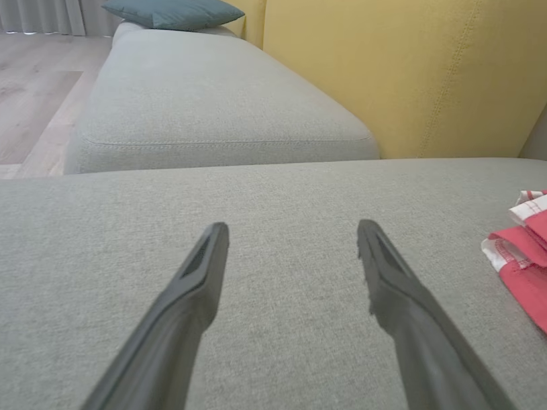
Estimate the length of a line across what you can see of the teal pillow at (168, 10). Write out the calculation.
Physical span ~ 61.6 cm
Edges: (107, 10), (239, 10)
Span in the image = 239 - 107 = 132 px
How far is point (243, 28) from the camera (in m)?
1.675
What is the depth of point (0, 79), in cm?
166.6
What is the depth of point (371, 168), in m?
0.427
